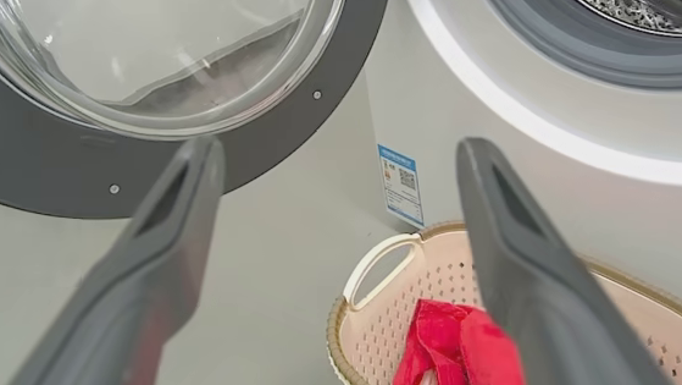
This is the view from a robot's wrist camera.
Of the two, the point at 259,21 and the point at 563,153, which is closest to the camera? The point at 259,21.
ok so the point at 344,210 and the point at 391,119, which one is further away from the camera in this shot The point at 344,210.
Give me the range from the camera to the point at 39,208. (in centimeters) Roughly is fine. ~45 cm.
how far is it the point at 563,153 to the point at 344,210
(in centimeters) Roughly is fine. ~43 cm.
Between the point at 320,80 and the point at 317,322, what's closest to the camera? The point at 320,80.
